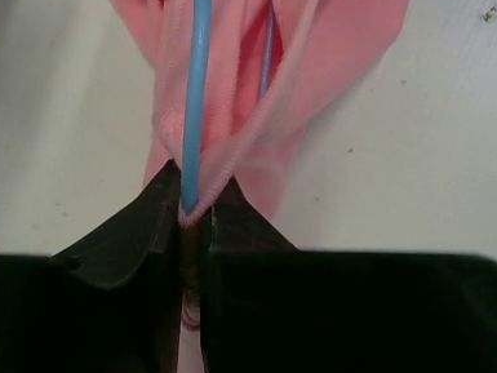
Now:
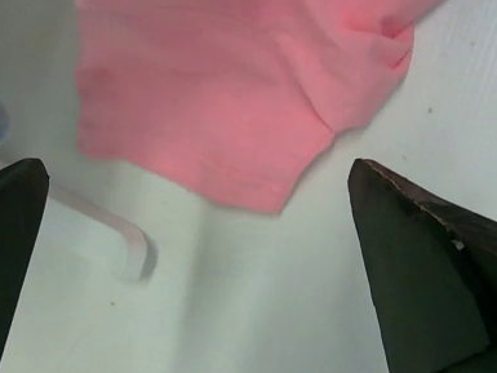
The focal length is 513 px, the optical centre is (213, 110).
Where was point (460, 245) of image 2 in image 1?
on the gripper
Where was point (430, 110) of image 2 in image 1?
[353, 149]
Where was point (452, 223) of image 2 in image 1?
on the gripper
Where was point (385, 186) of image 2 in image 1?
on the gripper
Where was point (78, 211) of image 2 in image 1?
out of view
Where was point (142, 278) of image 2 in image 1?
out of view
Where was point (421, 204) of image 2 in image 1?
on the gripper
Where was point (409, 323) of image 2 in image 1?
on the gripper
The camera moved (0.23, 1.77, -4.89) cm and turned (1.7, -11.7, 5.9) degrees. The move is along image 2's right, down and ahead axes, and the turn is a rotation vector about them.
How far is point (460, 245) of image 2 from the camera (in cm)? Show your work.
In image 1: it moves with the camera, so can't triangulate
Estimated depth ≈ 8.6 cm
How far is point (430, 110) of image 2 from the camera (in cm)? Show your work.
In image 1: (353, 149)
Lens distortion: small
Without the rotation = (353, 149) rotated by (-1.7, 11.7, -5.9) degrees = (479, 147)
Shift in x = 479 − 430 = 49 px
Pixels from centre = 479 − 213 = 266 px
Depth = (focal length × move right − pixels from centre × move ahead) / shift = (513 × 0.23 − 266 × (-4.89)) / 49 = (117.99 − (-1300.74)) / 49 = 1418.73 / 49 = 29.0 cm
